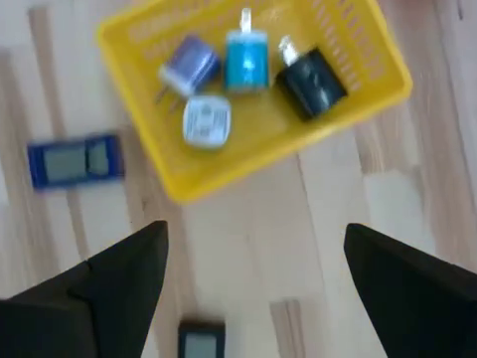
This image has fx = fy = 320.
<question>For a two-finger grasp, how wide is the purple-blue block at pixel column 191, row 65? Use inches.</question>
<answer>Around 1.2 inches.</answer>
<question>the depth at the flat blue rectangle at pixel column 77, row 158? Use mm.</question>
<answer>Around 235 millimetres.</answer>
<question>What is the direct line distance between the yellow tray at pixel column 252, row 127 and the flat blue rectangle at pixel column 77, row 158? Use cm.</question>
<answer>Around 13.1 centimetres.</answer>
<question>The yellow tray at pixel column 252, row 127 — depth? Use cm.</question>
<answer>Around 23.9 centimetres.</answer>
